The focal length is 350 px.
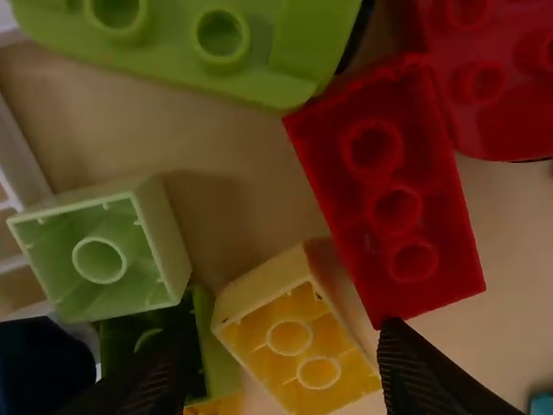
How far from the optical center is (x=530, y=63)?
0.243ft

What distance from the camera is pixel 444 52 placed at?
0.250 feet

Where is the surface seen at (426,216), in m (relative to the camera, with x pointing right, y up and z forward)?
(0.038, -0.002, 0.087)

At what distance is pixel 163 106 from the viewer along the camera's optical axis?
0.100 metres

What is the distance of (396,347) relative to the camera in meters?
0.080

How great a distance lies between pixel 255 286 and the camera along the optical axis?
107 millimetres

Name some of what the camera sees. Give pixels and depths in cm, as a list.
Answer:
- dark green brick (218, 362): 10.9 cm
- red brick (402, 192): 8.7 cm
- yellow brick (303, 353): 10.2 cm
- light green brick (103, 250): 9.7 cm

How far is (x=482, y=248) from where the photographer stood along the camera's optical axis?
116 mm

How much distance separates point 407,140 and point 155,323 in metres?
0.090

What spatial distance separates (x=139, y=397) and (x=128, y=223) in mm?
49

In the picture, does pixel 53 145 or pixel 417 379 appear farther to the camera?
pixel 53 145

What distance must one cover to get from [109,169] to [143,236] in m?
0.024

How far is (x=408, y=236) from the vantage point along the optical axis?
89 millimetres

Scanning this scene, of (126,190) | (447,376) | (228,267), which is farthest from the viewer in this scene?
(228,267)

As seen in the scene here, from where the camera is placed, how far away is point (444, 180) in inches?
3.31

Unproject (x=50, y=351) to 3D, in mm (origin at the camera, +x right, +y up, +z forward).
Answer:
(-59, -37, 90)

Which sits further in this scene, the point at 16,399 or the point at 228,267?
the point at 228,267

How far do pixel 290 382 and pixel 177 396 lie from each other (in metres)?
0.038
